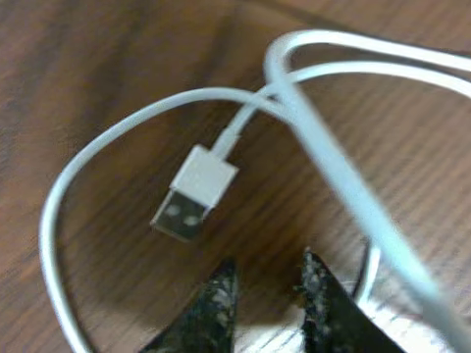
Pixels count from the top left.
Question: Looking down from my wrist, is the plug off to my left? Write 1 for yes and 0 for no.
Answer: 1

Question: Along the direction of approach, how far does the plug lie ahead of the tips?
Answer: 10 millimeters

